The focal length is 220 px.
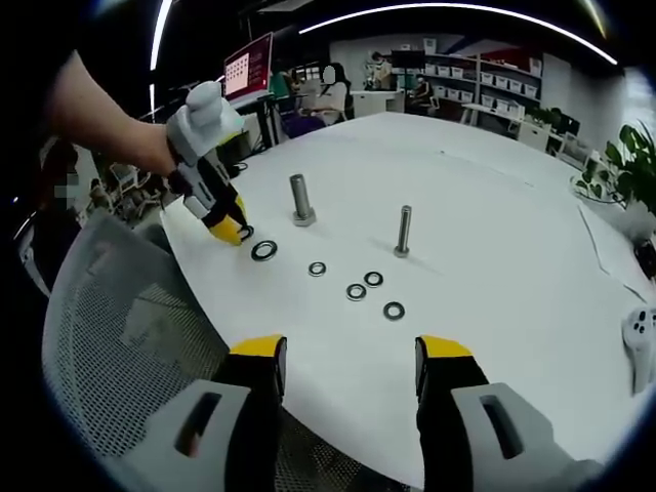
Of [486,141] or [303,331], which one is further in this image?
[486,141]

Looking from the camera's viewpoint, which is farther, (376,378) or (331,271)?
(331,271)

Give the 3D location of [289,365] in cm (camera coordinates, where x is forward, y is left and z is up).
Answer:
(15.4, 4.3, -9.9)

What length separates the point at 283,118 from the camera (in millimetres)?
2196

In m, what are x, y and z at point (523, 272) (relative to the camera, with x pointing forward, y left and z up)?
(0.192, -0.219, -0.033)

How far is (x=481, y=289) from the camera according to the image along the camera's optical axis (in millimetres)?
187

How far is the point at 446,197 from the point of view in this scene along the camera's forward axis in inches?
12.53

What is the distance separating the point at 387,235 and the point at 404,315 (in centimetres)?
11.1

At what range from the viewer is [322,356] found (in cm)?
15.9

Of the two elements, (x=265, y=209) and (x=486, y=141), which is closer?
(x=265, y=209)

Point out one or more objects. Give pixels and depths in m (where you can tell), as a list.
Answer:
- thick stud [300,198]: 0.271 m
- mesh chair [112,339]
- small washers [356,291]: 0.205 m
- large washer [264,249]: 0.264 m
- slim bolt [404,230]: 0.212 m

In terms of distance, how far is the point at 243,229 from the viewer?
0.298 m

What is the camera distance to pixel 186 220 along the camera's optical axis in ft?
1.157

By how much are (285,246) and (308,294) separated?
0.082m

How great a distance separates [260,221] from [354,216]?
0.141m

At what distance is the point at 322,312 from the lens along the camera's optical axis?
0.628ft

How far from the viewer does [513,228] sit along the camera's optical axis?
0.250m

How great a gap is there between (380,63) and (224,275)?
16.224 ft
